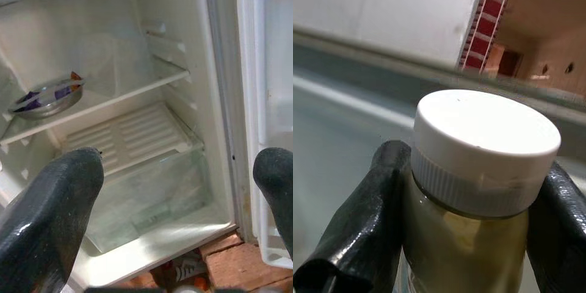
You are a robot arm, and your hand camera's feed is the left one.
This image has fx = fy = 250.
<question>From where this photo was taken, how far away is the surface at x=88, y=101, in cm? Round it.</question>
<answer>Around 46 cm.</answer>
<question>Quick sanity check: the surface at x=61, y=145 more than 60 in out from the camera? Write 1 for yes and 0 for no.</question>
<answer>0</answer>
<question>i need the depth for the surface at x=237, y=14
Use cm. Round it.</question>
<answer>I'd say 27 cm.</answer>
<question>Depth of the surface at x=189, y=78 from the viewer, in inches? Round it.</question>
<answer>That's 18 in.</answer>
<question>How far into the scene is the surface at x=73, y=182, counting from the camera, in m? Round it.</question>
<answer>I'd estimate 0.07 m.</answer>
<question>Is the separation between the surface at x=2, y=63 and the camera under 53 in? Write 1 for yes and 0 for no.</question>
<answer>1</answer>
